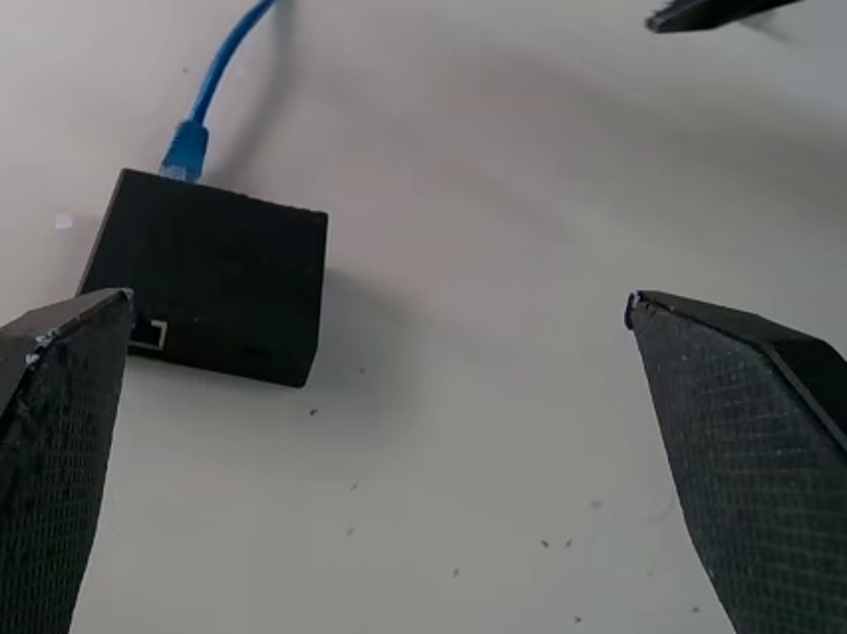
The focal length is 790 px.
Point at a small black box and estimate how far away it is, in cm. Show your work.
Pixel: (219, 269)
Edges: (95, 253), (318, 302)
Size in pixels = sqrt((318 - 95)^2 + (302 - 253)^2) = 228 px
Real size ≈ 5.3 cm
Distance from the camera = focal length * real size / size in pixels = 790 * 5.3 / 228 = 18.4 cm
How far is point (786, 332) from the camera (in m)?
0.079
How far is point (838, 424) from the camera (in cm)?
6.6
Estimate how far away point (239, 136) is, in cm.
24.2
